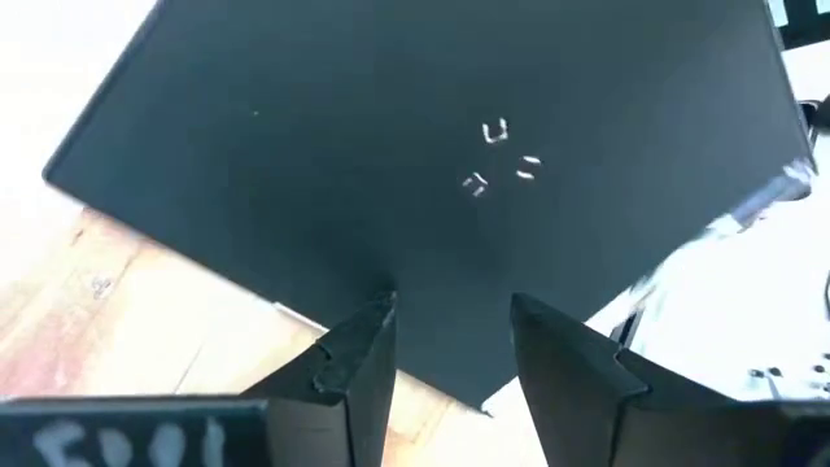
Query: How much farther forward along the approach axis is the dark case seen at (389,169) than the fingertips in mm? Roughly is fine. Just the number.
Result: 14
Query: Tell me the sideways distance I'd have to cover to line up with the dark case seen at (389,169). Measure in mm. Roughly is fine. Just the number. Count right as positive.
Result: -18
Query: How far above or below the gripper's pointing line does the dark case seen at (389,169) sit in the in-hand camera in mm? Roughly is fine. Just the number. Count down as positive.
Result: -35
